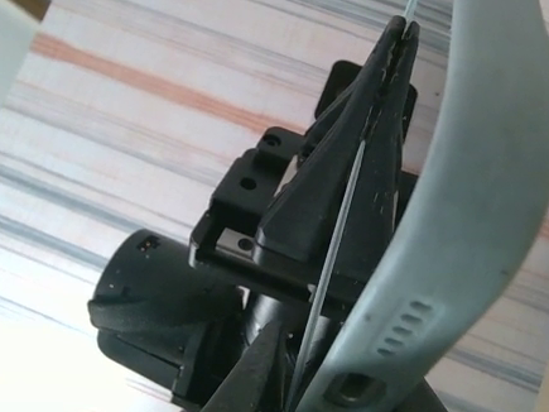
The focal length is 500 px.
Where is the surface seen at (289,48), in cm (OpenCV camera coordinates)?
(2.5, -25.9, 80.7)

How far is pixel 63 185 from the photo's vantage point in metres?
0.84

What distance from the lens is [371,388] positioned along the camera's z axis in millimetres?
68

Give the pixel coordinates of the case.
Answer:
(484, 157)

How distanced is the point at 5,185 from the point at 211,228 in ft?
2.57

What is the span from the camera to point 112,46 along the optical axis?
84.9cm

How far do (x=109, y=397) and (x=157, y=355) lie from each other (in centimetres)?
59.5

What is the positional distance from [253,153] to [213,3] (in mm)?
706

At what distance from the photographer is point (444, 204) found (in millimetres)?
45

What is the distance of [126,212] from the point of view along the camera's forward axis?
823mm

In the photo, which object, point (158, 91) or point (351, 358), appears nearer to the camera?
point (351, 358)

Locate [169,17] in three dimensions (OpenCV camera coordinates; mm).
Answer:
(-176, -318, 840)

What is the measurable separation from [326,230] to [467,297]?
0.11m

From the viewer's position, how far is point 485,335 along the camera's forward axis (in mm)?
732

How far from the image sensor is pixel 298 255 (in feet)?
0.55

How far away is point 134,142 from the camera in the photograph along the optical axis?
0.83 metres

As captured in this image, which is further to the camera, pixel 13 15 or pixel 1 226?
pixel 13 15

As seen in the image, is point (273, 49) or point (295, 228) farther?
point (273, 49)
